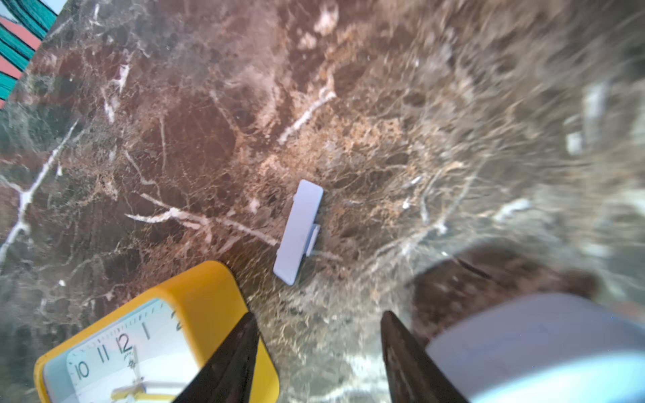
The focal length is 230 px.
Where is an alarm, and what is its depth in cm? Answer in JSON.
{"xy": [212, 316], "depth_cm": 12.6}
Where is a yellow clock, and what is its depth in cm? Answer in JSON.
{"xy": [149, 335], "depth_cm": 12.4}
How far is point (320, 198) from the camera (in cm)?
13.2
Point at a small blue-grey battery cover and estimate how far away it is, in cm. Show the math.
Pixel: (299, 231)
Edge pixels: (285, 282), (315, 184)
Apparent size = sqrt((315 - 285)**2 + (282 - 184)**2) = 102 px
True size ~ 6.1 cm
Depth = focal length * true size / apparent size = 230 * 6.1 / 102 = 13.8 cm
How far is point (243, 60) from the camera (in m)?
0.143
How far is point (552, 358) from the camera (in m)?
0.077
